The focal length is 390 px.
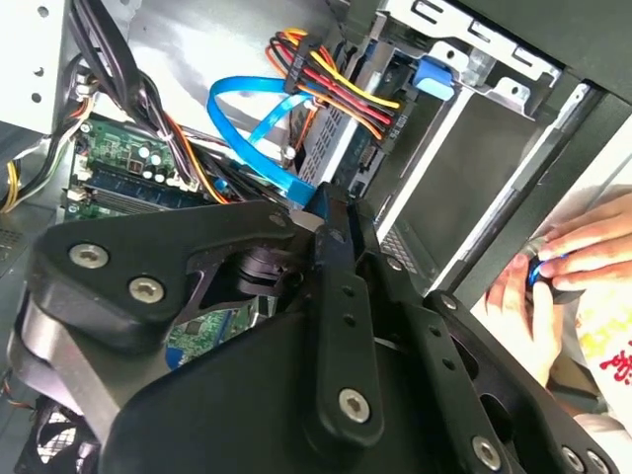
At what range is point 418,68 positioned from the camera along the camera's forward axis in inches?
6.37

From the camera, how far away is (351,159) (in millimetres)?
188

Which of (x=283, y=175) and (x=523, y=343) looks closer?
(x=283, y=175)

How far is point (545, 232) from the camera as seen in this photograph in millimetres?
425

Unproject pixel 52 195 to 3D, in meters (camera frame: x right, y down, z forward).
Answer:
(-0.216, -0.033, 0.320)

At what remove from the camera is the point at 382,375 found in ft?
0.268

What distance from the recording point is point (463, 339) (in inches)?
4.25

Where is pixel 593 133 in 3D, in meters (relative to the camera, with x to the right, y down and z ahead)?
(0.122, -0.044, 0.168)

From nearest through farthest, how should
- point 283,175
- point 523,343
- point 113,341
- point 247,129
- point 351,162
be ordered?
point 113,341 → point 283,175 → point 351,162 → point 247,129 → point 523,343

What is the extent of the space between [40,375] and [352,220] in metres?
0.105

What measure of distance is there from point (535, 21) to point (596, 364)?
66.6 centimetres

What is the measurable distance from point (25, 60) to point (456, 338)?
0.558 feet

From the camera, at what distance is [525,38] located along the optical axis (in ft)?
0.475

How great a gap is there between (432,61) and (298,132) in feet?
0.363

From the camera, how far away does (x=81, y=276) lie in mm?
64

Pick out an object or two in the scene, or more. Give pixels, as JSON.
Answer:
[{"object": "blue wire", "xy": [258, 128]}]

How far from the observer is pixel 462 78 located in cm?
16.7

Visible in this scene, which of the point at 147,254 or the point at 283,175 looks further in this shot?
the point at 283,175
